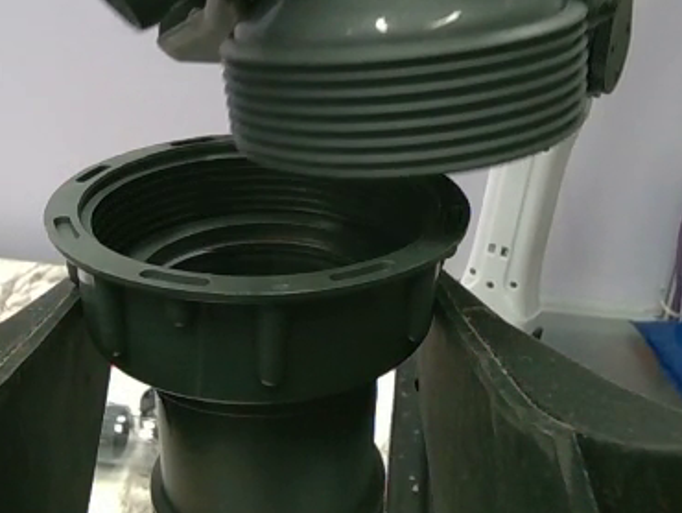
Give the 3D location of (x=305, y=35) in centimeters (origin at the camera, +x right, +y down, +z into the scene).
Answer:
(-0.5, -2.9, 9.4)

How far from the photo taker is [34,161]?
0.944m

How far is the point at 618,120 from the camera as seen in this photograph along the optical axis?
2.722 ft

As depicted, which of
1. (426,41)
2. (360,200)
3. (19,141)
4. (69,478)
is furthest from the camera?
(19,141)

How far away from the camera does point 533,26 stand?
3.66 inches

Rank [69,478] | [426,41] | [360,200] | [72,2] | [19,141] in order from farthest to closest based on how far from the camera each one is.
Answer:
[19,141] → [72,2] → [360,200] → [69,478] → [426,41]

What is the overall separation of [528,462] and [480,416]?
19 mm

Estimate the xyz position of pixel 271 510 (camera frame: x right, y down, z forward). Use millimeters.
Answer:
(-12, 42, 124)

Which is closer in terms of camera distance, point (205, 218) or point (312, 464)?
point (312, 464)

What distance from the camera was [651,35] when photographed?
2.571ft

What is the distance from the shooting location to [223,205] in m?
0.150

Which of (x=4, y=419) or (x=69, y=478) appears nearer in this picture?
(x=4, y=419)

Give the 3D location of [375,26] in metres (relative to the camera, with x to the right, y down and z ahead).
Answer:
(0.004, -0.029, 0.090)

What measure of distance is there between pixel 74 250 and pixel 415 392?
2.240 ft

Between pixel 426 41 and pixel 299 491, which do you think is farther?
pixel 299 491

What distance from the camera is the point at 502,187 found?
0.578 meters

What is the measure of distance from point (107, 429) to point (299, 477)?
550 millimetres

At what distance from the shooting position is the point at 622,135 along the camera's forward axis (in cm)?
83.6

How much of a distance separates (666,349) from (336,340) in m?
0.792

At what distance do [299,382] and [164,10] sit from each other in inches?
2.18

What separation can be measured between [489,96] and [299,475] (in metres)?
0.069

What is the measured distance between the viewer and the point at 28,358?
0.318 ft

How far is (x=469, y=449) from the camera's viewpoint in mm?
106
